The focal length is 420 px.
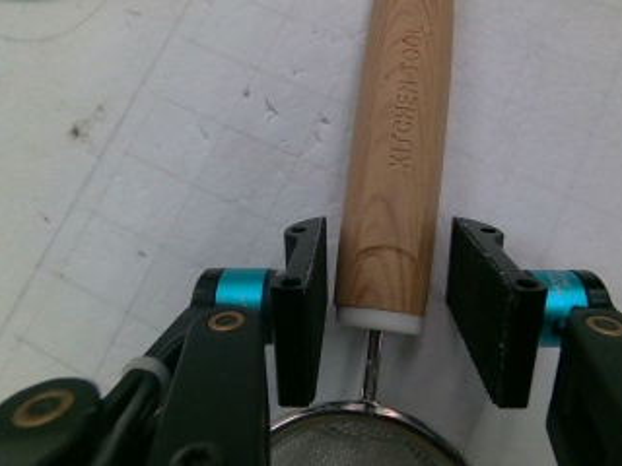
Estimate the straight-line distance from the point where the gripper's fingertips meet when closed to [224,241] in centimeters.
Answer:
4.4

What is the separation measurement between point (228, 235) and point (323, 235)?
0.037m

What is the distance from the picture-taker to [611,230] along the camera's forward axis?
4.12 inches

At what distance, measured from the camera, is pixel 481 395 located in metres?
0.103

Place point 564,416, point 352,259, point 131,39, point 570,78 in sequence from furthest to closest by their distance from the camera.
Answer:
point 131,39, point 570,78, point 352,259, point 564,416

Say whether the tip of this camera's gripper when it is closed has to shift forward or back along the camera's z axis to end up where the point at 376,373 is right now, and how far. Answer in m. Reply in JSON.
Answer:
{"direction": "back", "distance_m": 0.023}

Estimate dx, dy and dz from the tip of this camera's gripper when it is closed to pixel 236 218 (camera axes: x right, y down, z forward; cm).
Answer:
(-4.0, -1.2, 0.8)

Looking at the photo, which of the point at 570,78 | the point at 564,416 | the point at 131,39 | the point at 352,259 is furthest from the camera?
the point at 131,39

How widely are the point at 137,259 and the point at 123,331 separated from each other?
20 millimetres

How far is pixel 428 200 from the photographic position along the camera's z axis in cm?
8.7

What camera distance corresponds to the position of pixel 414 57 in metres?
0.093

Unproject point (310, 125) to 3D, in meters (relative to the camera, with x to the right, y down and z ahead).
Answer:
(0.000, -0.031, 0.122)

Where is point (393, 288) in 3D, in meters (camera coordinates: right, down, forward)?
(0.016, 0.011, 0.081)

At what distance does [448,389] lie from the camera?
104 millimetres

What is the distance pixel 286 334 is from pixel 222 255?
5.3 cm

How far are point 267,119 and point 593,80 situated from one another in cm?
9.4

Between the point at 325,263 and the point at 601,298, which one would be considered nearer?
the point at 601,298

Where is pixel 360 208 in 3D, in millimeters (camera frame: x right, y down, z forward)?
(10, -5, 86)

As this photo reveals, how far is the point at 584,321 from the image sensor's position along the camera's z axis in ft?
0.201

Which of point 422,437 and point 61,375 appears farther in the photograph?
point 61,375

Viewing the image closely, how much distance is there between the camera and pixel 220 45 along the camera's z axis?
13.1 cm

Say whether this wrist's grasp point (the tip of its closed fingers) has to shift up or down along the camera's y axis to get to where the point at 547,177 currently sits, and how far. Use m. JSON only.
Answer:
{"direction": "up", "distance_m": 0.023}

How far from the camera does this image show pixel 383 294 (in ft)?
0.265

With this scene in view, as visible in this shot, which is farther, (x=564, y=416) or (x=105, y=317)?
(x=105, y=317)

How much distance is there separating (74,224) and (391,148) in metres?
0.094

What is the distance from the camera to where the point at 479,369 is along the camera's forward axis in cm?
7.7

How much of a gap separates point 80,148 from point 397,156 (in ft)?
0.319
